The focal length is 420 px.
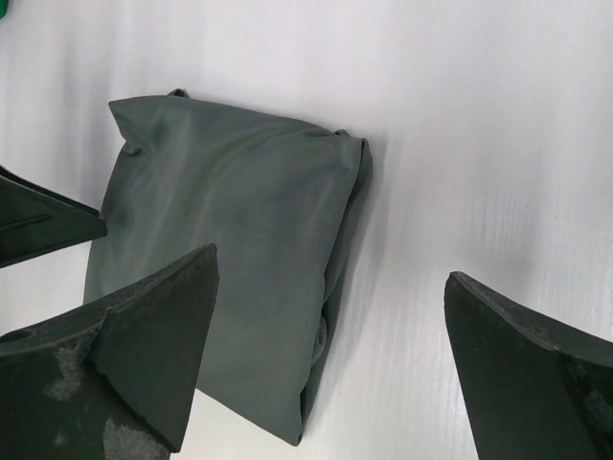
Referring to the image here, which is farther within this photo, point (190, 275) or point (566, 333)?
point (190, 275)

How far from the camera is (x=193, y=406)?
0.333 m

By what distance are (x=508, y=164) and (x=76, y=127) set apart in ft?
1.306

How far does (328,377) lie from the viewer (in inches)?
10.63

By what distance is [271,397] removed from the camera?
0.931ft

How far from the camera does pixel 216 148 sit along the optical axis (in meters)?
0.295

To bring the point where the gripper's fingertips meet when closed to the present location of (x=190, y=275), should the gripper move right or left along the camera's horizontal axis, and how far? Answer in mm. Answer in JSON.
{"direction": "left", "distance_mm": 43}

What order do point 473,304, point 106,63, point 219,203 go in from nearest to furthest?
point 473,304, point 219,203, point 106,63

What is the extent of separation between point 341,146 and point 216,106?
0.109 metres

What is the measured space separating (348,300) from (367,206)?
61 millimetres

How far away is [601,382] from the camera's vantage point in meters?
0.058

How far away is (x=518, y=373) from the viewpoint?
0.086 meters

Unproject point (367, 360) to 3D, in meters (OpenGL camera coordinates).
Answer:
(0.038, -0.082, -0.256)

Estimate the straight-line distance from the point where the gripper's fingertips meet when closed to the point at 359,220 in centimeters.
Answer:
11.6

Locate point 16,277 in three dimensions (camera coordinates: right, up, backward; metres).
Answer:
(-0.322, -0.053, -0.480)

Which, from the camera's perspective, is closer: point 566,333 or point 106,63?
point 566,333

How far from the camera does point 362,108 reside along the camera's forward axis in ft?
0.852

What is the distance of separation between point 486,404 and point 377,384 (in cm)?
15.6

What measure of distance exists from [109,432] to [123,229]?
304mm

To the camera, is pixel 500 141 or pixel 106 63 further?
pixel 106 63

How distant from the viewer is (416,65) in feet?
0.793

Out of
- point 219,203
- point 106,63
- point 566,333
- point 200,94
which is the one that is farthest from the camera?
point 106,63

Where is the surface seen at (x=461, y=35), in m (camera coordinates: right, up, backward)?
(0.088, 0.110, -0.228)

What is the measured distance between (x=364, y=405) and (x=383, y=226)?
0.370 ft

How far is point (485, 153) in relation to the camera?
0.220 meters

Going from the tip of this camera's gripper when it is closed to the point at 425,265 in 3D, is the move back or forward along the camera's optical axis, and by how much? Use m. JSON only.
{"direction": "forward", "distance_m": 0.088}

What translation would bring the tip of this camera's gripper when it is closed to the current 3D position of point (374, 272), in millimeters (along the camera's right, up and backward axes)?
(36, -9, -105)
